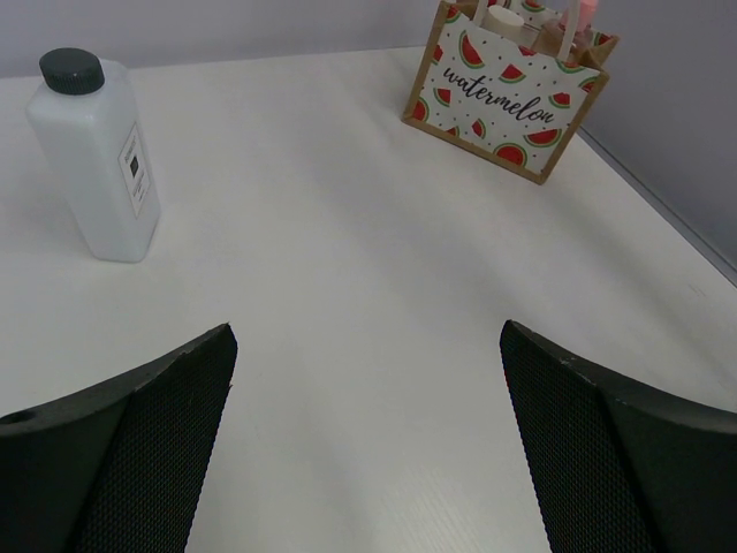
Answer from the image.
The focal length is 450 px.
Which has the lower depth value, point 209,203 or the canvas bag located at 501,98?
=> Point 209,203, it seems.
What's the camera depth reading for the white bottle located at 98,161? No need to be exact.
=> That's 31 cm.
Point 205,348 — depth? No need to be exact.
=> About 12 cm from the camera.
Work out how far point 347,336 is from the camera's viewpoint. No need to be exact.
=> It's 40 cm away.
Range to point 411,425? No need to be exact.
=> Point 411,425 sits about 37 cm away.
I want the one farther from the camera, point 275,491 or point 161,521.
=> Point 275,491 is more distant.
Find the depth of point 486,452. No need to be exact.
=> 37 cm from the camera.
